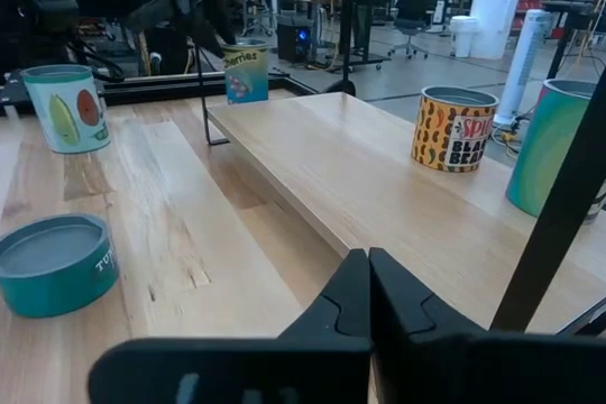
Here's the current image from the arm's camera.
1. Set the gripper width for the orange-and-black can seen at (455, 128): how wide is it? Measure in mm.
60 millimeters.
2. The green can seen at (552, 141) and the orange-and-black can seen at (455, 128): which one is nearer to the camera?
The green can.
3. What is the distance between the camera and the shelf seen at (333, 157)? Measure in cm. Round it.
34 centimeters.
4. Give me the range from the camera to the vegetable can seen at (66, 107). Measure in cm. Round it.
40 centimeters.
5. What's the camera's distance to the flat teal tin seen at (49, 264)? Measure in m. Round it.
0.23 meters.
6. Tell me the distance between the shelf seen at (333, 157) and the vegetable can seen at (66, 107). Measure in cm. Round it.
30 centimeters.
